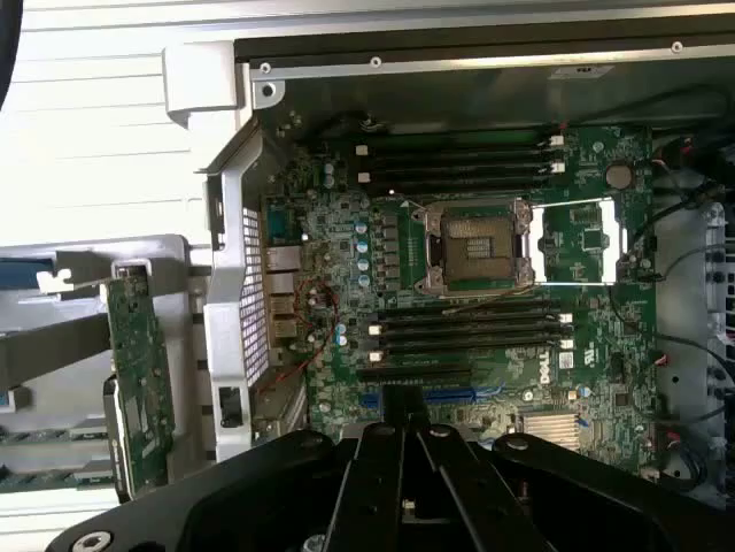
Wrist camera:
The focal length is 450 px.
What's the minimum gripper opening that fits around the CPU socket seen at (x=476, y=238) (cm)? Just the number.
7.8

